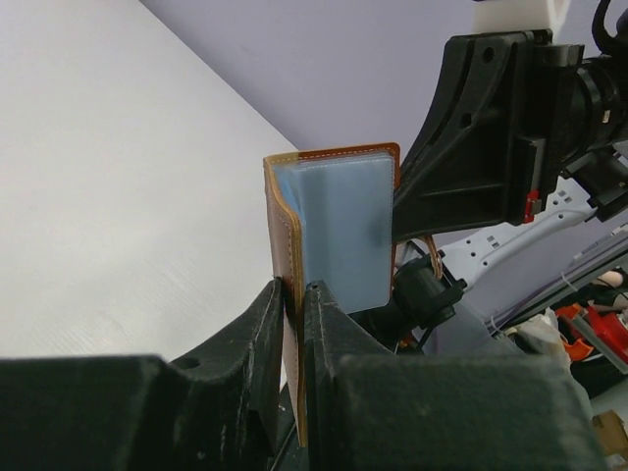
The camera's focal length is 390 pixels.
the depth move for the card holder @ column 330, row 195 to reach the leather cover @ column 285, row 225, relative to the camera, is closer
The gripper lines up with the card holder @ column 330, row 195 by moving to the right.
